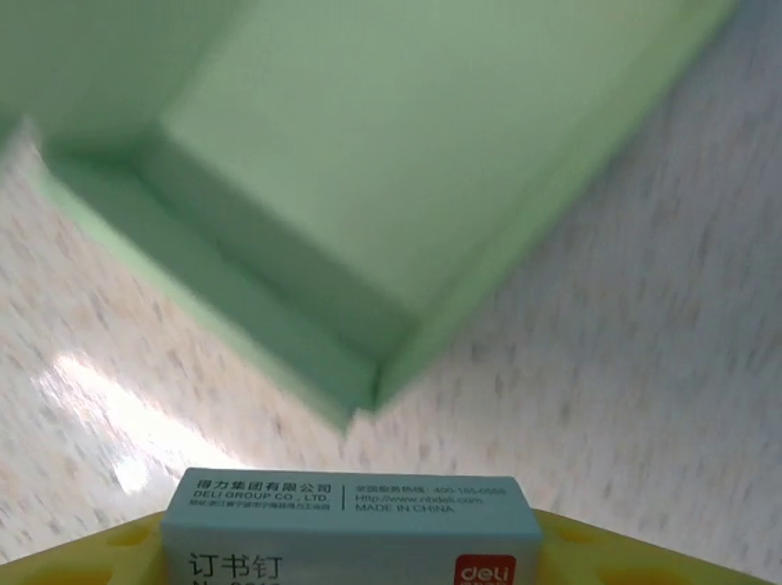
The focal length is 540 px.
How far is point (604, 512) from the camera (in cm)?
16.0
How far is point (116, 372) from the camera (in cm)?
17.3
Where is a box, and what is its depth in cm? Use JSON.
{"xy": [306, 567], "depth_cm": 7.5}
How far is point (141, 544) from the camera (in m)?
0.078
